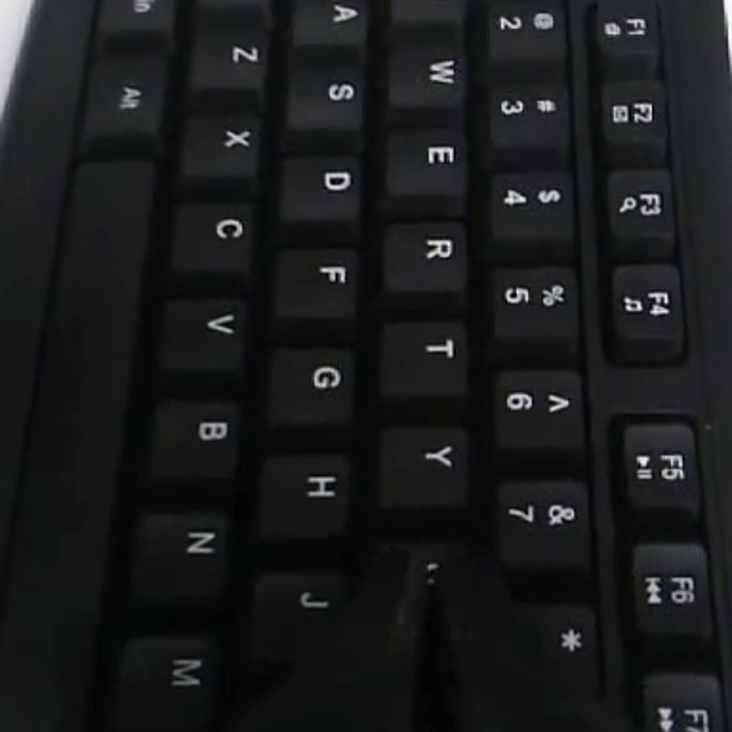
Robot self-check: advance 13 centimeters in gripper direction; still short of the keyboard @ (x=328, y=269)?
No.
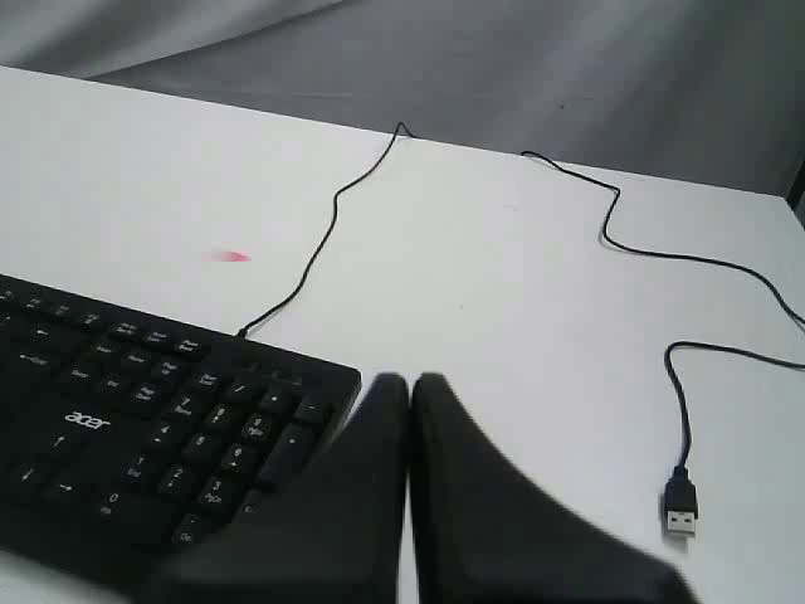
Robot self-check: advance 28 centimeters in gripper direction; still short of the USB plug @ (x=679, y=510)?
No.
